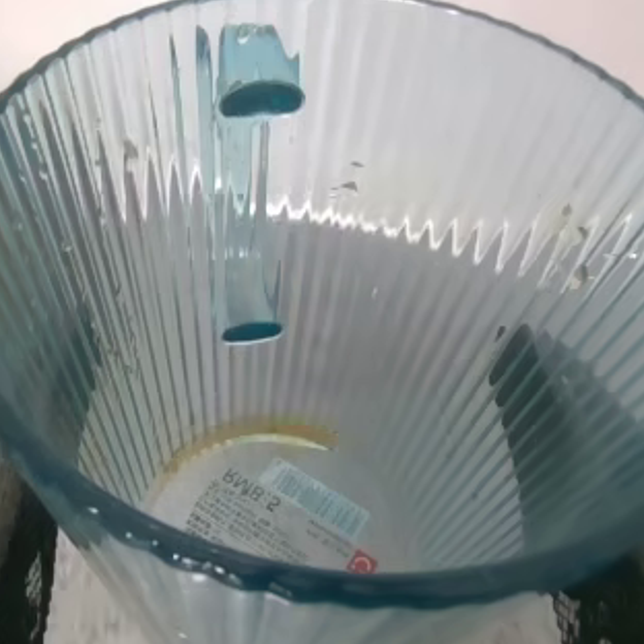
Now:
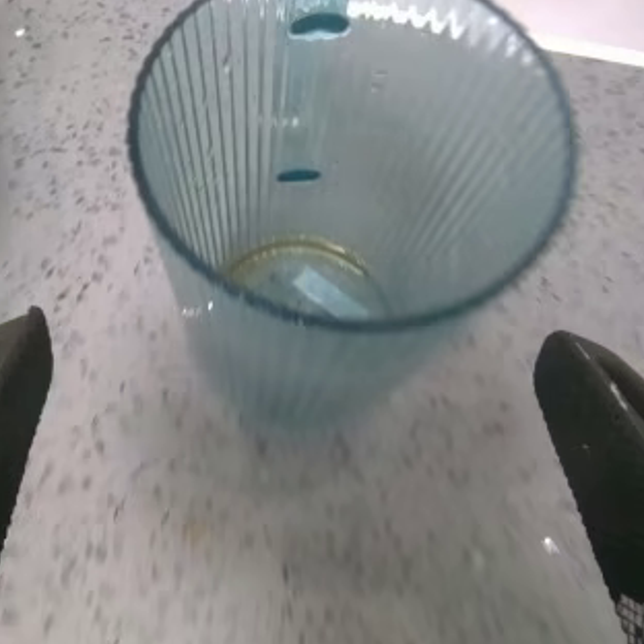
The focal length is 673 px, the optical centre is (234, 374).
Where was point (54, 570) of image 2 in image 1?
[80, 636]
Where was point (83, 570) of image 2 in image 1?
[101, 636]
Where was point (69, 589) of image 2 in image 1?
out of view
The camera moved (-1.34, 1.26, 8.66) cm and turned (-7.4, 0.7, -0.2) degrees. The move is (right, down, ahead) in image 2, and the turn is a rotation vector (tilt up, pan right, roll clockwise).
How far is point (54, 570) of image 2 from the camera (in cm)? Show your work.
In image 1: (80, 636)
Lens distortion: small
Without the rotation = (80, 636) rotated by (7.4, -0.7, 0.2) degrees = (77, 540)
Disparity in y = 540 - 570 = -30 px
Pixels from centre = 540 - 374 = 166 px
Depth = (focal length · move down - pixels from centre · move ahead) / disparity = (673 · 1.26 - 166 · 8.66) / (-30) = (847.98 - 1437.56) / (-30) = -589.58 / (-30) = 19.7 cm
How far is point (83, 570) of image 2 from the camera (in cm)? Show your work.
In image 1: (101, 636)
Lens distortion: small
Without the rotation = (101, 636) rotated by (7.4, -0.7, 0.2) degrees = (97, 540)
Disparity in y = 540 - 570 = -30 px
Pixels from centre = 540 - 374 = 166 px
Depth = (focal length · move down - pixels from centre · move ahead) / disparity = (673 · 1.26 - 166 · 8.66) / (-30) = (847.98 - 1437.56) / (-30) = -589.58 / (-30) = 19.7 cm
